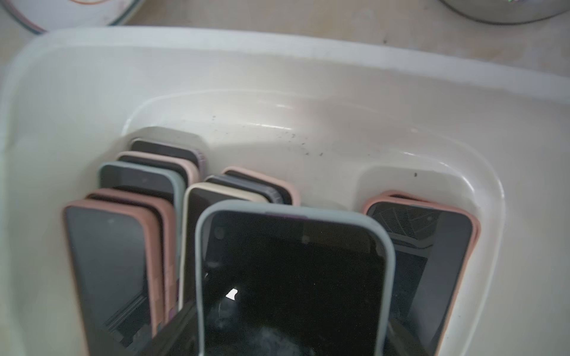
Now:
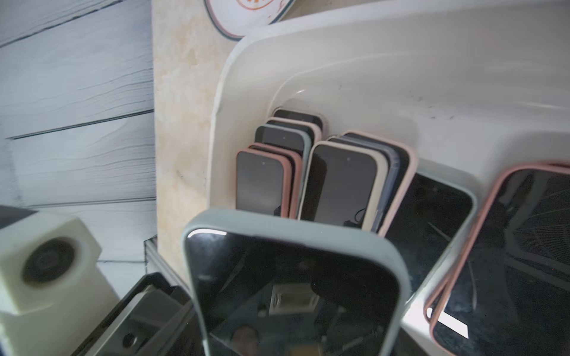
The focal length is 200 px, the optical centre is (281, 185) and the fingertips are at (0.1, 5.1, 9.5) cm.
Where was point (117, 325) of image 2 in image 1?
out of view
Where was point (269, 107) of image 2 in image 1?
[121, 137]
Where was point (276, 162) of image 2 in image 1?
[129, 219]
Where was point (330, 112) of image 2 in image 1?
[206, 146]
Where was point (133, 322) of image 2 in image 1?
out of view
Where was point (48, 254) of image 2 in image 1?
out of view
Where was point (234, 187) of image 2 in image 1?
[69, 259]
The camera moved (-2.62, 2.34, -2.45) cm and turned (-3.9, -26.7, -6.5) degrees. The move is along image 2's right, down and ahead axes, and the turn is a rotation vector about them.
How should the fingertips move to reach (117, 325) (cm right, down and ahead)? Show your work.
Same point in image 1: out of view, so can't triangulate
Estimated depth ≈ 10.7 cm
Right of the camera ≈ -8.8 cm
Down from the camera ≈ 7.0 cm
From the fingertips = (right, down, depth) − fingertips = (-8.8, 7.0, 10.7) − (0.1, 5.1, 9.5) = (-8.9, 1.9, 1.2) cm
Is that point where the fingertips would close? no
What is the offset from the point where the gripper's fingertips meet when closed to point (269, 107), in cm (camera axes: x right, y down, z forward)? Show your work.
Same point in image 1: (121, 137)
Lens distortion: small
With the camera's turn undone = (121, 137) rotated by (3.9, 26.7, 6.5) degrees = (243, 123)
Shift in x = 243 − 269 = -26 px
Pixels from centre = 243 − 281 = -38 px
Depth = (focal length × move right − pixels from centre × move ahead) / shift = (200 × (-2.62) − (-38) × (-2.45)) / (-26) = (-524 − 93.1) / (-26) = -617.1 / (-26) = 23.7 cm
Right of the camera ≈ -1.4 cm
Down from the camera ≈ -8.7 cm
From the fingertips = (right, down, depth) − fingertips = (-1.4, -8.7, 23.7) − (0.1, 5.1, 9.5) = (-1.5, -13.8, 14.2) cm
Is that point where the fingertips would close? no
